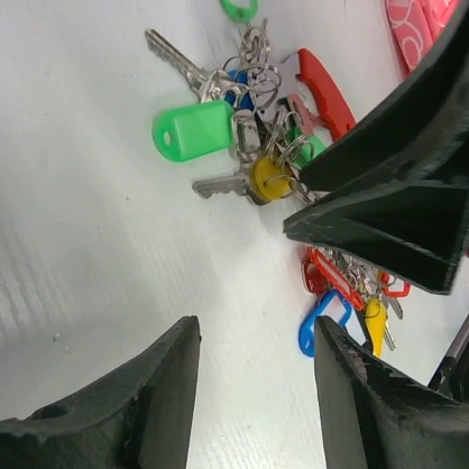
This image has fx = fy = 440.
1. Which is nearer to bumping into the top border of the picture: the green-tagged key near (191, 131) or the red-tagged key near (320, 260)?
the green-tagged key
2. A hand sweeping in sideways from the right side of the frame would come level with which one first, the red-tagged key near (320, 260) or the green-tagged key near (191, 131)?
the red-tagged key
3. Suppose someone exchanges the positions of the blue-tagged key near (238, 75) and the red-tagged key near (320, 260); where would the blue-tagged key near (238, 75) sit relative to the red-tagged key near (320, 260) in the photo, right or left?
right
